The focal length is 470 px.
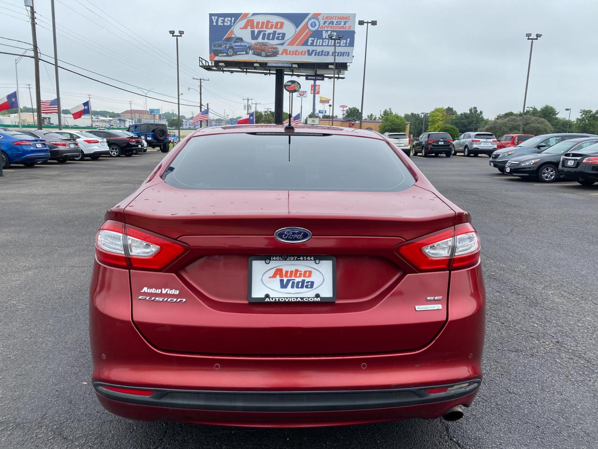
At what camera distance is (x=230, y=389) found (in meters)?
1.96

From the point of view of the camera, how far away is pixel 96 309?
6.93 feet

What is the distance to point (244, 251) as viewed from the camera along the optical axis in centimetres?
200

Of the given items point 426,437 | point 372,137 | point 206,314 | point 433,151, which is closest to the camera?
point 206,314

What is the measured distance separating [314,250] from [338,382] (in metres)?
0.57

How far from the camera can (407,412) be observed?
2049 mm

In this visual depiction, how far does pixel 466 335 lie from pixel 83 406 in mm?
2243

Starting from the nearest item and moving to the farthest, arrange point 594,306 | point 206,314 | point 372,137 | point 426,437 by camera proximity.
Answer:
point 206,314 → point 426,437 → point 372,137 → point 594,306

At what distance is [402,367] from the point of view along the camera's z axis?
2043 mm

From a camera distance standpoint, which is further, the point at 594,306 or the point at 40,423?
the point at 594,306

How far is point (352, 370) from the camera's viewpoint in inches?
79.4

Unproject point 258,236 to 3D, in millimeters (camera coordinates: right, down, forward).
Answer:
(-170, 50, 1988)

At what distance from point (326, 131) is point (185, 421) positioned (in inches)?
81.8

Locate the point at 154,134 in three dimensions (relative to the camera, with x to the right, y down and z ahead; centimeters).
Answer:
(-1176, -730, 3838)

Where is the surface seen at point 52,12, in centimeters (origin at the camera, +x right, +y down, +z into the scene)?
(-1712, -1470, 3266)

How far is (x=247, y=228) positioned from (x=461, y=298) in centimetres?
100

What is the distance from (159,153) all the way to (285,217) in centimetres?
3831

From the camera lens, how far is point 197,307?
2004 mm

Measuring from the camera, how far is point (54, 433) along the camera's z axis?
101 inches

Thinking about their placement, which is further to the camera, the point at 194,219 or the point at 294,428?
the point at 294,428

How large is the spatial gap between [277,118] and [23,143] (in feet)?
129

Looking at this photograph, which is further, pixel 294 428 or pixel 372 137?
pixel 372 137

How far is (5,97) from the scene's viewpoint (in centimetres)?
3703
